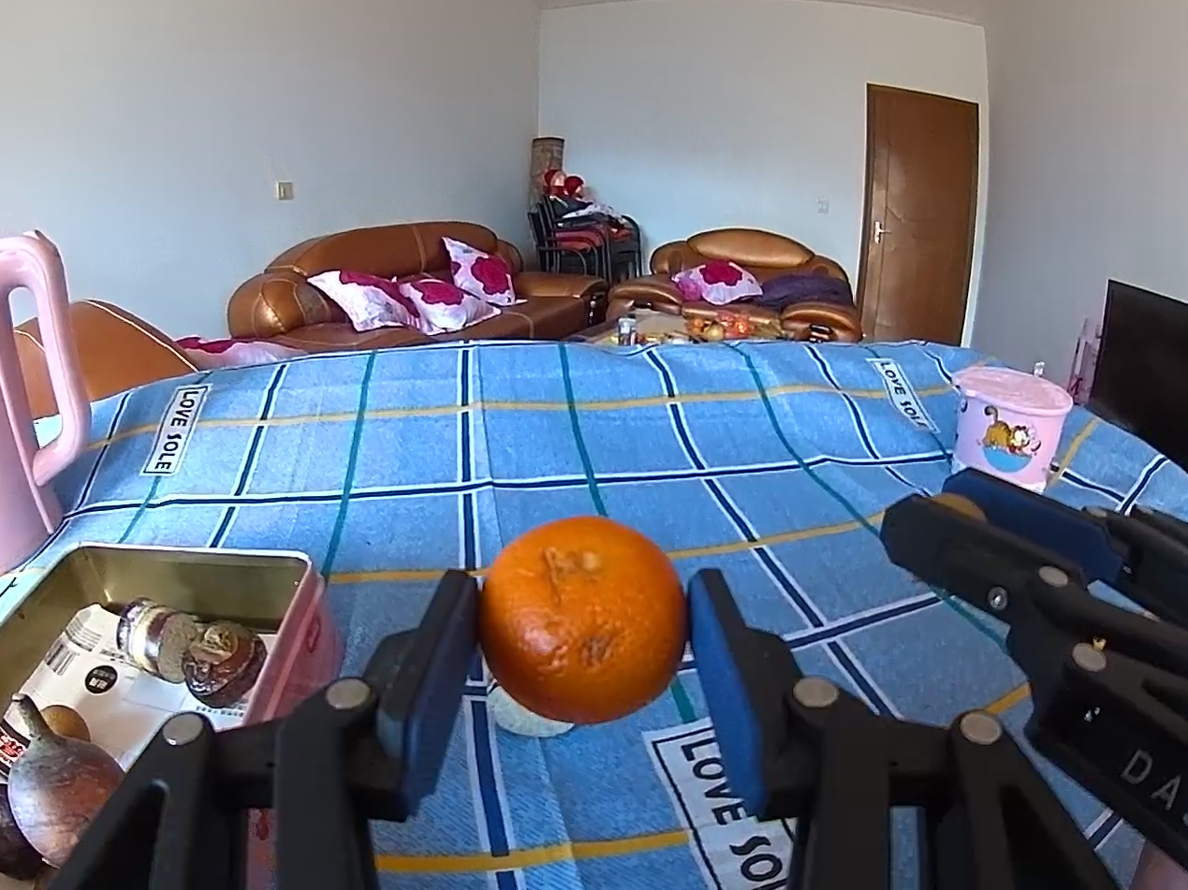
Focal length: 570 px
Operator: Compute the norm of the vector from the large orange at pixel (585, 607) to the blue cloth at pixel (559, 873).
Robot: 10.4 cm
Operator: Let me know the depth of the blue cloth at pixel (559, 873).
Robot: 13.6 cm
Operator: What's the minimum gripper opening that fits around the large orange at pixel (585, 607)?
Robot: 4.1 cm
